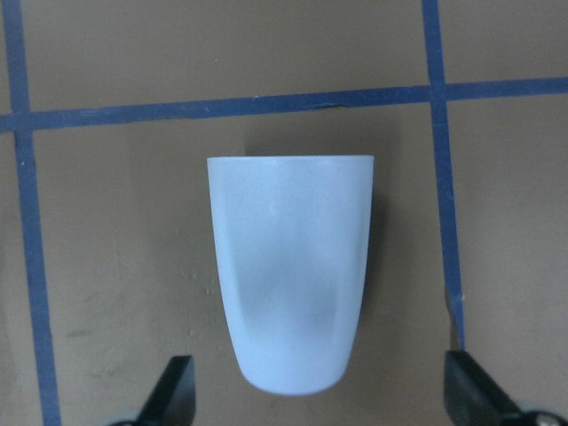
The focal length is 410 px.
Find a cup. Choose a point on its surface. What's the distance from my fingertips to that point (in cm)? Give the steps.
Where the fingertips would meet: pixel (316, 362), depth ≈ 16.0 cm
Cup: pixel (290, 215), depth ≈ 18.3 cm
Forward = object depth - fingertip depth = 18.3 - 16.0 = 2.3 cm
Right of the fingertips ≈ -1.0 cm
Down from the fingertips ≈ -5.7 cm
Total distance = sqrt(forward^2 + right^2 + down^2) = sqrt(2.3^2 + (-1.0)^2 + (-5.7)^2) = 6.2 cm
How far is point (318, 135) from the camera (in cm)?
23.5
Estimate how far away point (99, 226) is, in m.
0.227
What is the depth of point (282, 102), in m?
0.233
